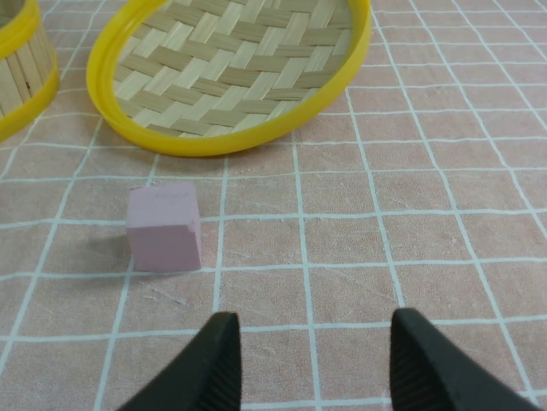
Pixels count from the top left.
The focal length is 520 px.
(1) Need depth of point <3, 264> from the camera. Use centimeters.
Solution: 29.3 cm
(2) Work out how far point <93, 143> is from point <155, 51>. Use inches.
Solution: 4.3 in
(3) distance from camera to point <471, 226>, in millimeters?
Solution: 306 mm
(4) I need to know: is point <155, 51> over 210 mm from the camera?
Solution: Yes
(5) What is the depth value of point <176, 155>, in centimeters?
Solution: 35.9 cm
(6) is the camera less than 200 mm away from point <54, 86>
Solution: No
